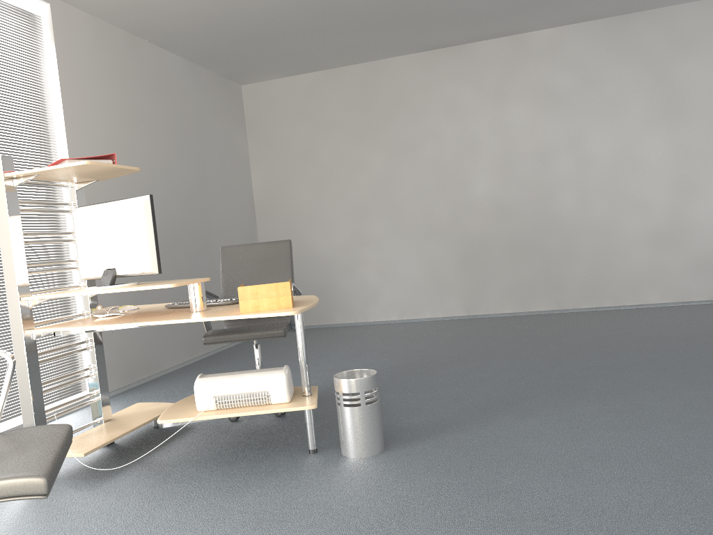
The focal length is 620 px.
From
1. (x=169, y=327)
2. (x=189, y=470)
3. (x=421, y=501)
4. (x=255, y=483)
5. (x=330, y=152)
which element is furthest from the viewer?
(x=330, y=152)

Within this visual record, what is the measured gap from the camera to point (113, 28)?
17.0 ft

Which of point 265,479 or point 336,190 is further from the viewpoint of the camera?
point 336,190

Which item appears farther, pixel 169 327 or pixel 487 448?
pixel 169 327

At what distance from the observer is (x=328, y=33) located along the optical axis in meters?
5.91

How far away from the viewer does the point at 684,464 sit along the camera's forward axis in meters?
2.40

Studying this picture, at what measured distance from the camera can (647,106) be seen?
20.6ft

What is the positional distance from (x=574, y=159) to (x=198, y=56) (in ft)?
13.2

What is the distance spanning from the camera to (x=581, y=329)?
5483 mm

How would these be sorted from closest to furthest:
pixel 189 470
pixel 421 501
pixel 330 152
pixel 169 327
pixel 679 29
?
pixel 421 501
pixel 189 470
pixel 169 327
pixel 679 29
pixel 330 152

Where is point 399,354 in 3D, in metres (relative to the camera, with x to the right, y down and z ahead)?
(0.36, 0.74, 5.19)

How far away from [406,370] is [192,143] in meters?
3.32

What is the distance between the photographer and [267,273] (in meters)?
4.07

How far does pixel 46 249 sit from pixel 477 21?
4.38m

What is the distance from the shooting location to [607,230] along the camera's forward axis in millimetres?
6450

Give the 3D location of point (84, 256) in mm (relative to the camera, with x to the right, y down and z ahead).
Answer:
(-1351, -54, 3069)

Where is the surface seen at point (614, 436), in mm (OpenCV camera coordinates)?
(1162, 761, 2782)

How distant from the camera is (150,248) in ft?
9.48

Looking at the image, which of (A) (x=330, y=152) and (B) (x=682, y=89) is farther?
(A) (x=330, y=152)

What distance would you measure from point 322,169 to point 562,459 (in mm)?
5222

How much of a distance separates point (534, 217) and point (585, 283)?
2.89ft

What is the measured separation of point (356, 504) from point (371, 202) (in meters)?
5.06

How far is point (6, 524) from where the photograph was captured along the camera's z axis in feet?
8.20
